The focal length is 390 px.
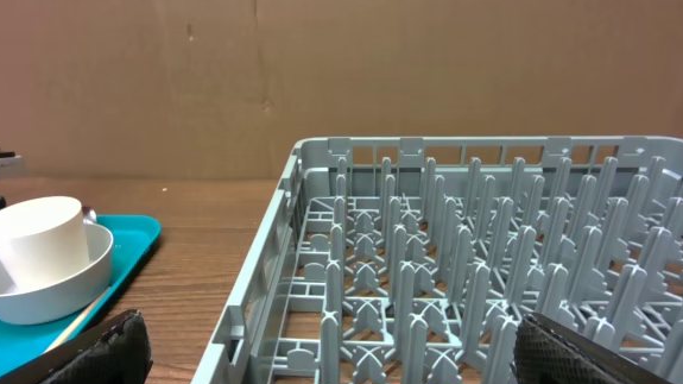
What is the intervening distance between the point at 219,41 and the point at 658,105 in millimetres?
650

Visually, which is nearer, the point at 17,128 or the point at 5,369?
the point at 5,369

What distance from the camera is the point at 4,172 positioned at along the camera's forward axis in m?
0.407

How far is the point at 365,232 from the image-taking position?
0.455 metres

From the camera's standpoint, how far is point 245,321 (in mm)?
226

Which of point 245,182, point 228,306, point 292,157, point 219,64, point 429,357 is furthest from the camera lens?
point 245,182

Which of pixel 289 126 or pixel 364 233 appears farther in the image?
pixel 289 126

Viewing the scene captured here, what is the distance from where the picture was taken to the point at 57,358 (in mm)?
66

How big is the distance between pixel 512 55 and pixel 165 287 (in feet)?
1.766

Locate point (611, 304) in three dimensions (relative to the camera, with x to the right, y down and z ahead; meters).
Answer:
(0.198, 0.083, 0.286)

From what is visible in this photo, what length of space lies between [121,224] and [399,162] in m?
0.372

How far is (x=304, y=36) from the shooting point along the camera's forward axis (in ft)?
1.788

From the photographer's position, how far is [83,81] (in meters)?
0.585

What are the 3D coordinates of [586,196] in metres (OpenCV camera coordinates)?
(0.263, 0.005, 0.420)

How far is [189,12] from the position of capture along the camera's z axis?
534 mm

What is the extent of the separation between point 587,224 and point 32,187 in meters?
0.827

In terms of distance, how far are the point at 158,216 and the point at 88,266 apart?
7.47 inches

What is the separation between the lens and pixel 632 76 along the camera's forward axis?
0.558 meters

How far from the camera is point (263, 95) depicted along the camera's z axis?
0.585 metres

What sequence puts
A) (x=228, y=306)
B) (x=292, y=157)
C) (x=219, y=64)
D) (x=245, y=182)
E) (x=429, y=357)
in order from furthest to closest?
(x=245, y=182) → (x=219, y=64) → (x=292, y=157) → (x=429, y=357) → (x=228, y=306)

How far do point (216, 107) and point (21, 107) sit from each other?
0.330 metres

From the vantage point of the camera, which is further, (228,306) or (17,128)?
(17,128)

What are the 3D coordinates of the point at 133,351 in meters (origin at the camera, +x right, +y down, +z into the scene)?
(-0.048, 0.037, 0.088)
